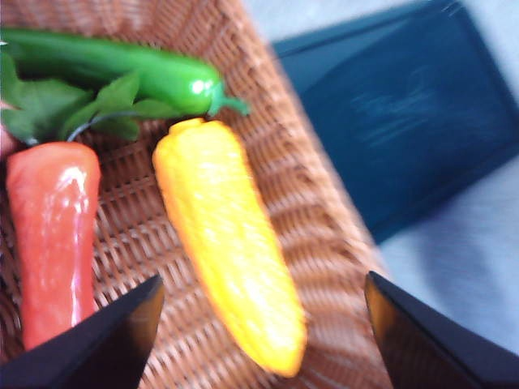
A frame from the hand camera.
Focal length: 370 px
**Are my fingertips within 3.8cm of the brown wicker basket at [316, 220]? Write 1 for yes and 0 for no.**
0

**What is the current distance between the fingertips and the green pepper at [122, 68]?**
13.9cm

**The orange-yellow corn at [231, 252] is on the left or the right of the end effector?**
left

**Along the approach axis only, how far from the fingertips to the orange-yellow corn at [231, 252]?**
5.4cm

